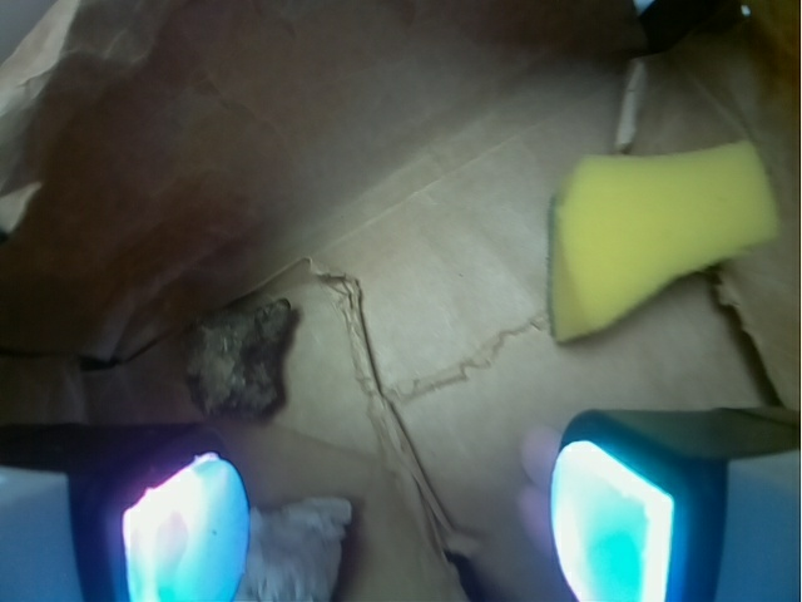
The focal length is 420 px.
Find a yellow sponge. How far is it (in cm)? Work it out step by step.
Pixel: (639, 222)
Opposite edges: (609, 157), (673, 279)
Apparent span = √((673 − 609)² + (279 − 157)²) = 138 px
True span ≈ 3.4 cm
Depth = focal length × true span ÷ apparent span = 420 × 3.4 ÷ 138 = 10.3 cm
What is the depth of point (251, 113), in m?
0.124
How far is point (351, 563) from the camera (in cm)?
12.5
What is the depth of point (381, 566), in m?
0.123
